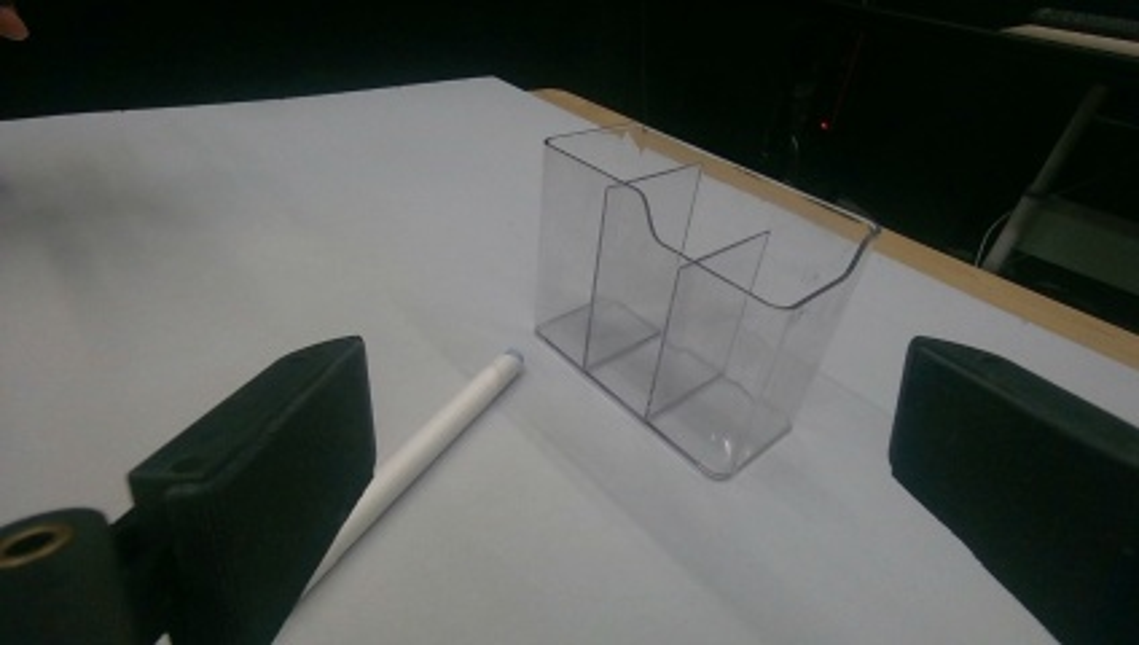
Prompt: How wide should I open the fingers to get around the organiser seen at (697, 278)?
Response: Best guess: 12.8 centimeters.

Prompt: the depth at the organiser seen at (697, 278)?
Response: 20.5 centimeters from the camera.

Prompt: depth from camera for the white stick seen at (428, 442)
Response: The depth is 22.6 centimeters.

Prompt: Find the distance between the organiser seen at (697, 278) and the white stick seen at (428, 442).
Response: I'd say 11.9 centimeters.

